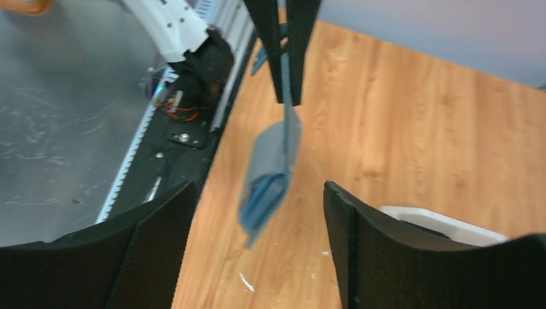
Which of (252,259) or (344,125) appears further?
(344,125)

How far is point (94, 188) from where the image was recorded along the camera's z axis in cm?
43.8

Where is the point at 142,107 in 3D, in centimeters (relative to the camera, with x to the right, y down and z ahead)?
(-22.9, -8.1, 49.4)

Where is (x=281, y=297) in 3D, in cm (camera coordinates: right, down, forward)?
(1.7, 22.2, 42.5)

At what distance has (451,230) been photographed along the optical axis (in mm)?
443

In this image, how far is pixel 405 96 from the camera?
1.903ft

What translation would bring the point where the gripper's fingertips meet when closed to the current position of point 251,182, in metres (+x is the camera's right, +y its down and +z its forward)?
(-0.008, 0.002, 0.054)

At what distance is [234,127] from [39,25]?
1.379 ft

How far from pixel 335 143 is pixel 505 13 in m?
0.418

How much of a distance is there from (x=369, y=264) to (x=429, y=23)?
66.8cm

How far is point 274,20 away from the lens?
13.5 cm

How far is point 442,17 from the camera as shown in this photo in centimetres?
56.6

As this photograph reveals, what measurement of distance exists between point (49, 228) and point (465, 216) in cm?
70.1

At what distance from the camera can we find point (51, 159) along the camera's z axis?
44.4 cm

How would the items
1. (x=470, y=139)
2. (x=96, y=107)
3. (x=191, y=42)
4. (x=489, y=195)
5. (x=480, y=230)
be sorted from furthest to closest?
(x=470, y=139)
(x=489, y=195)
(x=96, y=107)
(x=480, y=230)
(x=191, y=42)

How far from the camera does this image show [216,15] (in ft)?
1.905

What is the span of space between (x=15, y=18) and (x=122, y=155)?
13.78 inches

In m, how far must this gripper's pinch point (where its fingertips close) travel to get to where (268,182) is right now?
0.043

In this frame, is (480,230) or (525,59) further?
(525,59)

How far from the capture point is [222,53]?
0.398 metres

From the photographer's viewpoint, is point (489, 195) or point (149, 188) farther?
point (489, 195)

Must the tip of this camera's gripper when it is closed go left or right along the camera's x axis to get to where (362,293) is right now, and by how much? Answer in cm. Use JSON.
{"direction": "right", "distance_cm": 3.4}

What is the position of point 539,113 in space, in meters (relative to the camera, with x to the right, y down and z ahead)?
(0.597, -0.087, 0.610)

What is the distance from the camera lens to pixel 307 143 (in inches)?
20.32

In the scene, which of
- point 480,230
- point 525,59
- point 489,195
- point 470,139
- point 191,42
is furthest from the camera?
point 525,59

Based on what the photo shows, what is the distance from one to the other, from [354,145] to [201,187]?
291 mm

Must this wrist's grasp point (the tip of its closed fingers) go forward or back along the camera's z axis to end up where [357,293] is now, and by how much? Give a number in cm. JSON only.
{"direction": "back", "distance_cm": 6.0}
